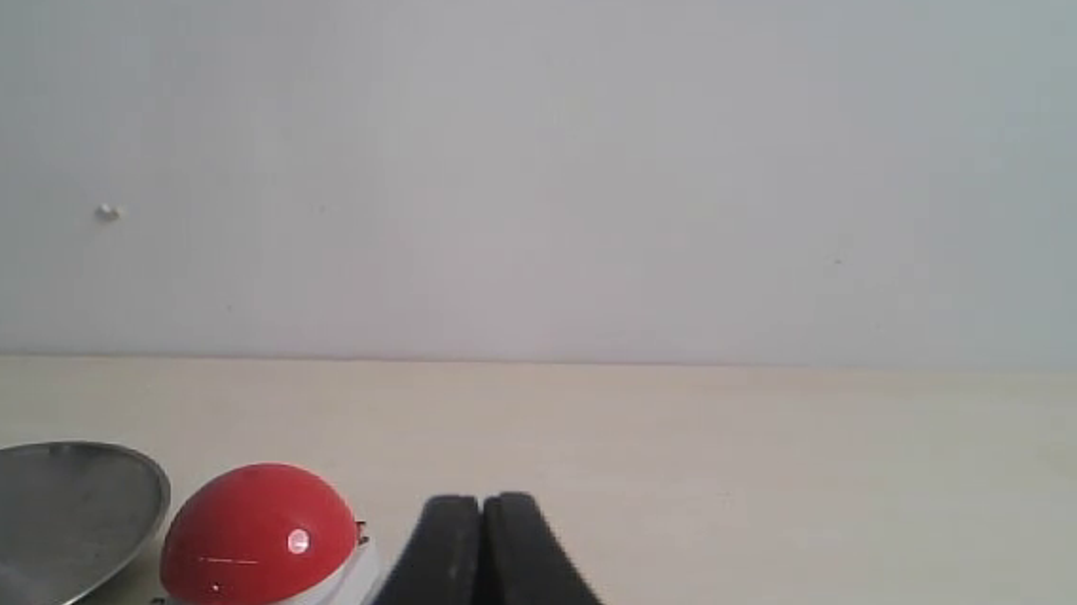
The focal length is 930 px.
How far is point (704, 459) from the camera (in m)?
0.575
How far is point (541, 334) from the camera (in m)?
0.718
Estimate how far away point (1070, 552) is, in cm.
46.9
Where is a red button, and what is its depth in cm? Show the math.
Pixel: (266, 530)
Endpoints: (167, 536), (357, 536)
Apparent size = 357 - 167 = 190 px
True size ~ 8.7 cm
Distance from the camera = focal length * true size / apparent size = 930 * 8.7 / 190 = 42.6 cm
